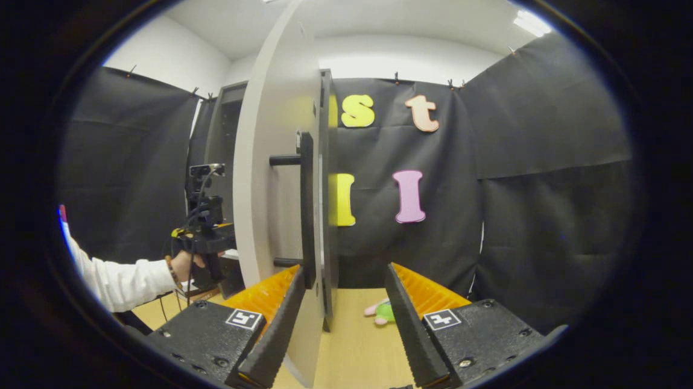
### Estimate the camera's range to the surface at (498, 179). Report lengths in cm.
72.7 centimetres

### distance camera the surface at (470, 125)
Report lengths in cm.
88.1 centimetres

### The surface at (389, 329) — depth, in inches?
20.6 inches

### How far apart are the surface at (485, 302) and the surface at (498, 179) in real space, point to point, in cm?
95.3 centimetres

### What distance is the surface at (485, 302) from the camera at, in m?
0.064 metres

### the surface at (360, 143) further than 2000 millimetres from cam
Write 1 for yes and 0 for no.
0

